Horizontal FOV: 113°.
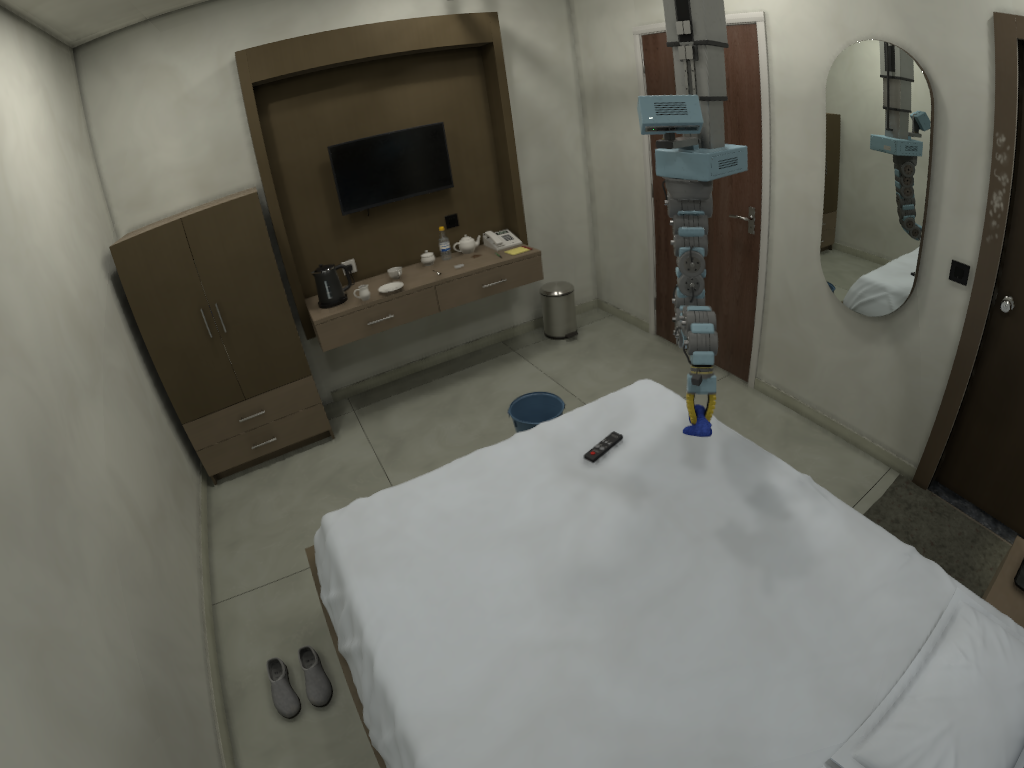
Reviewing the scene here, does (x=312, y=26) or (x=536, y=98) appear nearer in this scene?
(x=312, y=26)

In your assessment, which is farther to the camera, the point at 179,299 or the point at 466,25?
the point at 466,25

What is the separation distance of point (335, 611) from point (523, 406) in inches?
60.10

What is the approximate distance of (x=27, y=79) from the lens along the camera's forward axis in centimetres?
118.4

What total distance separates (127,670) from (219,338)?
180.1cm

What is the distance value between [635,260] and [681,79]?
215.1cm

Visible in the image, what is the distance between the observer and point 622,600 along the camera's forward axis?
48.82 inches

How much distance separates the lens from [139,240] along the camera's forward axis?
2024 millimetres

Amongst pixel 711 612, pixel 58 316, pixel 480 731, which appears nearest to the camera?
pixel 480 731

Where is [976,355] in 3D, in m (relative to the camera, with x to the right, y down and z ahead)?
(1.959, -0.120, 1.577)

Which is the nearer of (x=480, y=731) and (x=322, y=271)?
(x=480, y=731)

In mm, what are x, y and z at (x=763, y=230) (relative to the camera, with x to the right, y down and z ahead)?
(1323, -808, 2441)

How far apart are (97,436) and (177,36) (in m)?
2.183

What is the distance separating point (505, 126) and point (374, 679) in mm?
3003

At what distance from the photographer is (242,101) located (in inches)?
92.66

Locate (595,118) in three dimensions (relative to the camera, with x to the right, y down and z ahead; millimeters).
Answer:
(584, -1858, 3291)

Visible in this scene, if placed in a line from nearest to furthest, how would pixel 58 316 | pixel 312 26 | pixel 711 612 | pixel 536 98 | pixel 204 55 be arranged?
pixel 711 612, pixel 58 316, pixel 204 55, pixel 312 26, pixel 536 98

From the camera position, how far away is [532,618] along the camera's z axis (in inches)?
48.53

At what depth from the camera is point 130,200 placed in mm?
2255

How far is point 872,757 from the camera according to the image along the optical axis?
2.169ft

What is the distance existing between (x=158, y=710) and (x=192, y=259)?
202.1 centimetres

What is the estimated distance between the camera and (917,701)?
0.701m

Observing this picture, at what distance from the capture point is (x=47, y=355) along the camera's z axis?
4.069ft
